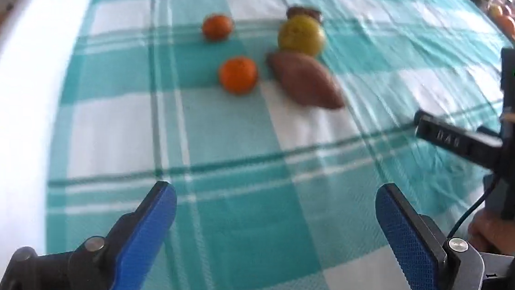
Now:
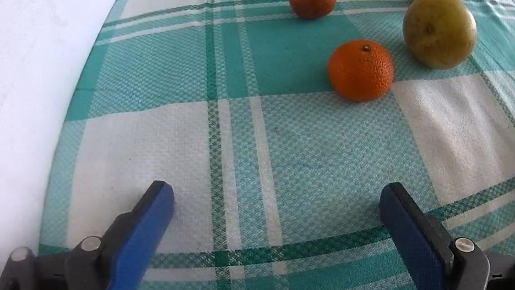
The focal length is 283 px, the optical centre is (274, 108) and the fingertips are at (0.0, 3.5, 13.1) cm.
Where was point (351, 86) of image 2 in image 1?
[230, 84]
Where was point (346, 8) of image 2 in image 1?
[241, 33]
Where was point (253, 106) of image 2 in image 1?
[176, 95]
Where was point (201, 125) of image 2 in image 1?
[147, 105]
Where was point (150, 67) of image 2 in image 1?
[113, 70]
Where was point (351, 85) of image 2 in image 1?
[230, 84]
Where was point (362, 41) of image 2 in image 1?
[240, 58]
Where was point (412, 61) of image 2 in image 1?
[278, 68]
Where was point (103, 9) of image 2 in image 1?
[76, 26]
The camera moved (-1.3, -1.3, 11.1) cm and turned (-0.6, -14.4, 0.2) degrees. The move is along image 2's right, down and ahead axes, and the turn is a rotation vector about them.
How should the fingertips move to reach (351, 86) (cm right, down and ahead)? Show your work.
Same point in image 1: (230, 84)
Lens distortion: small
Without the rotation = (230, 84) rotated by (0.6, 14.4, -0.2) degrees = (301, 81)
Disparity in x = 301 − 351 = -50 px
Pixels from centre = 301 − 274 = 27 px
Depth = (focal length × move right − pixels from centre × move ahead) / disparity = (283 × (-1.3) − 27 × 11.1) / (-50) = (-367.9 − 299.7) / (-50) = -667.6 / (-50) = 13.4 cm
Right of the camera = (x − centre x) × depth / focal length = (351 − 274) × 13.4 / 283 = 3.6 cm
Down from the camera = (y − centre y) × depth / focal length = (86 − 108) × 13.4 / 283 = -1.0 cm
Offset = (right, down, depth) − fingertips = (3.6, -1.0, 13.4) − (0.0, 3.5, 13.1) = (3.6, -4.5, 0.3) cm
If I closed now, would that point be between the fingertips? no
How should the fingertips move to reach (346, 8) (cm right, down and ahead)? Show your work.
Same point in image 1: (241, 33)
Lens distortion: too large to triangulate
Estimated depth ≈ 20.0 cm
Right of the camera ≈ 5.5 cm
Down from the camera ≈ -7.6 cm
Offset = (right, down, depth) − fingertips = (5.5, -7.6, 20.0) − (0.0, 3.5, 13.1) = (5.5, -11.1, 6.9) cm
If I closed now, would that point be between the fingertips? no
